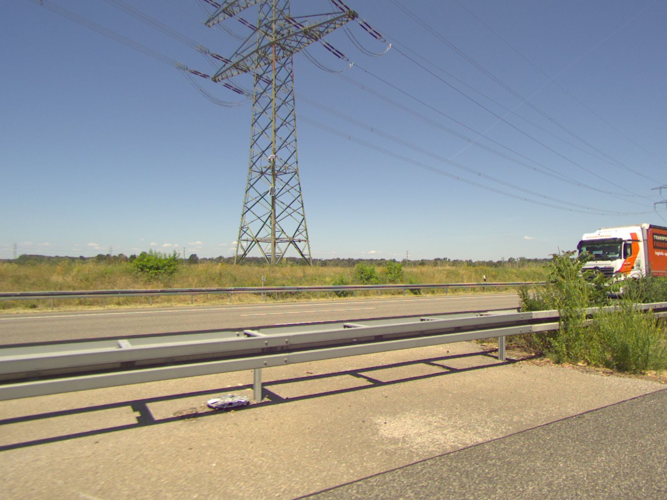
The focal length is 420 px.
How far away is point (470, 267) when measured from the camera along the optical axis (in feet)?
126

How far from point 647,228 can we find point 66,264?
33478 millimetres

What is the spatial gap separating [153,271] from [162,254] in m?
1.95

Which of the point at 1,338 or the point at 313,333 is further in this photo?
the point at 1,338

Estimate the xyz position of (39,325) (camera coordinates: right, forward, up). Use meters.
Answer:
(-7.92, 11.28, -1.96)

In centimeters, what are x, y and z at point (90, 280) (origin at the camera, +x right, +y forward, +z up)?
(-1279, 2212, -153)

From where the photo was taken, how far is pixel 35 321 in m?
12.3

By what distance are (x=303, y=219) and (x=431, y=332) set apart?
41951mm

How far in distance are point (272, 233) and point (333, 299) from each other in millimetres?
22667

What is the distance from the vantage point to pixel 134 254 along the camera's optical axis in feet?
85.8

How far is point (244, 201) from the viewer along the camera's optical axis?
46338mm

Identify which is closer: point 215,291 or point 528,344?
point 528,344

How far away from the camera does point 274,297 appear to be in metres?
23.1

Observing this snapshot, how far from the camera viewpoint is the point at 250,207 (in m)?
47.0

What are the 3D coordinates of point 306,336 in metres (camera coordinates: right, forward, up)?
(-0.28, 4.44, -0.88)

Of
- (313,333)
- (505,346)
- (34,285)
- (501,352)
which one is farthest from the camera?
(34,285)

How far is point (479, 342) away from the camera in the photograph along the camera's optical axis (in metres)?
7.74

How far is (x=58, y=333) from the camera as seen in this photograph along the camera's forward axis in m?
9.53

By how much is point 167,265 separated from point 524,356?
75.2ft

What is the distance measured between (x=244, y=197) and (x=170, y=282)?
23403 mm

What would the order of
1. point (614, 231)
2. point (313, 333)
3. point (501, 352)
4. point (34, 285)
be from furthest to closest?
point (614, 231) > point (34, 285) > point (501, 352) > point (313, 333)

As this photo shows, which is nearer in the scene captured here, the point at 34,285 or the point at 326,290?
the point at 34,285

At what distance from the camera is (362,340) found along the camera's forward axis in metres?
4.80
